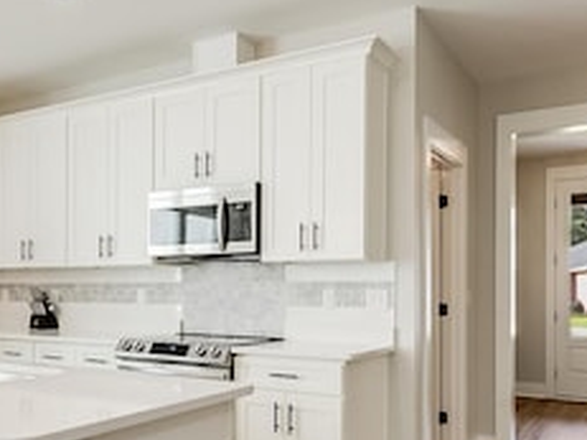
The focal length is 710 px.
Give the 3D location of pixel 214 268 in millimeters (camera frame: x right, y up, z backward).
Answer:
(-528, -318, -4520)

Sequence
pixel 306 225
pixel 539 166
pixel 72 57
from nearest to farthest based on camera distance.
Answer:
pixel 306 225 < pixel 72 57 < pixel 539 166

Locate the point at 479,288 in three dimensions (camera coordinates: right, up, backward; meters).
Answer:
(1.27, -0.51, -5.32)

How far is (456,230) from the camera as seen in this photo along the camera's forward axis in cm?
508

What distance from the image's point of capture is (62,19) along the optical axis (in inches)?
157

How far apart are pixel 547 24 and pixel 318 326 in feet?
6.90

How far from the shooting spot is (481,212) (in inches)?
211

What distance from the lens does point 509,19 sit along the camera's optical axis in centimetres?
425

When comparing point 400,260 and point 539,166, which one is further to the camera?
point 539,166

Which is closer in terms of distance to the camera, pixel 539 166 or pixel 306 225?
pixel 306 225

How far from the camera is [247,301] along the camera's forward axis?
4.40 metres

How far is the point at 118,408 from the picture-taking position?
5.39 feet

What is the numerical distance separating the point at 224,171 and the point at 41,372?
81.4 inches

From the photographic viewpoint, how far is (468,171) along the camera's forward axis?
526 centimetres

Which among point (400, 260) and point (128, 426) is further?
point (400, 260)

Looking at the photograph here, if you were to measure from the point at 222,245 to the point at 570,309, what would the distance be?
17.0 ft

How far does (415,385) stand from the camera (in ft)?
12.9

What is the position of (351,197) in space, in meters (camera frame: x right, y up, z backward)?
(0.27, 0.10, -3.81)

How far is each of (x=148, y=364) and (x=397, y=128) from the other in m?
1.88

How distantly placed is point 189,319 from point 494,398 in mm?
2234

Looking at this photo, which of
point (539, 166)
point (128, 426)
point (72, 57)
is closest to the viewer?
point (128, 426)

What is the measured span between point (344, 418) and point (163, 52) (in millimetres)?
2591

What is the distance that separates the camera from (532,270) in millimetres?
8175
